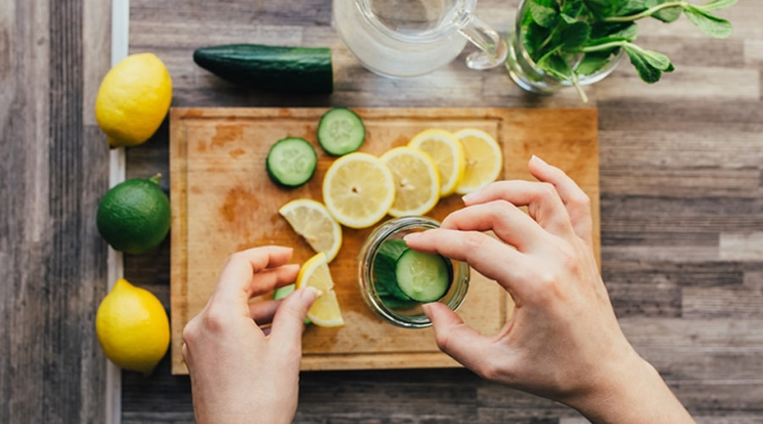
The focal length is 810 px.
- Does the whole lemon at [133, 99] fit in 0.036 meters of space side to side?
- No.
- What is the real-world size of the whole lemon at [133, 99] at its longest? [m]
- Around 0.081 meters.
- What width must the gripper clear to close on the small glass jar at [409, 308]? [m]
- Around 0.081 meters.
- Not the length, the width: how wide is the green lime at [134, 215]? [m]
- Around 0.057 meters.
